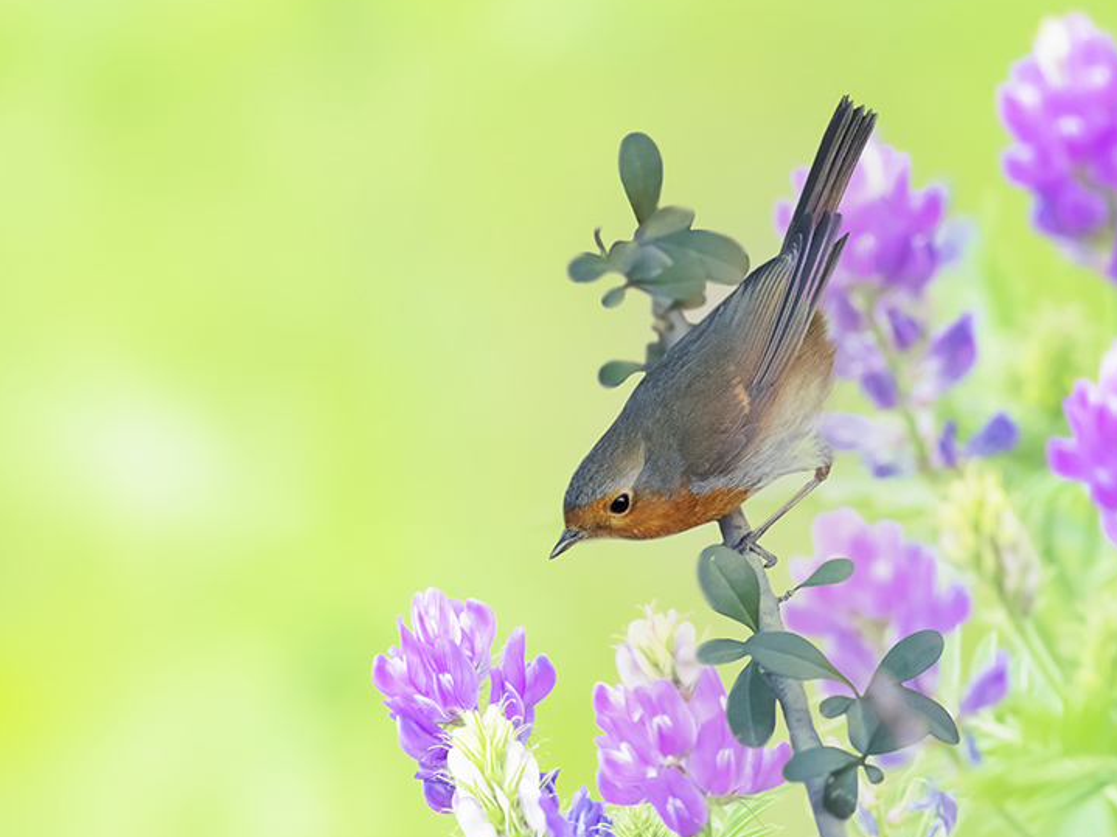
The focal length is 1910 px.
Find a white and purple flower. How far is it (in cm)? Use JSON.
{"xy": [1097, 149], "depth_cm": 49.4}
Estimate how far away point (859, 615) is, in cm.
46.7
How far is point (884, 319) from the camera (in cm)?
49.6
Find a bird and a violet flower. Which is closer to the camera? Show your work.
Bird: pixel (730, 387), depth ≈ 41.8 cm
Violet flower: pixel (895, 317), depth ≈ 49.3 cm
Compare the depths: 41.8 < 49.3
Closer: bird
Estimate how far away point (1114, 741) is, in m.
0.432
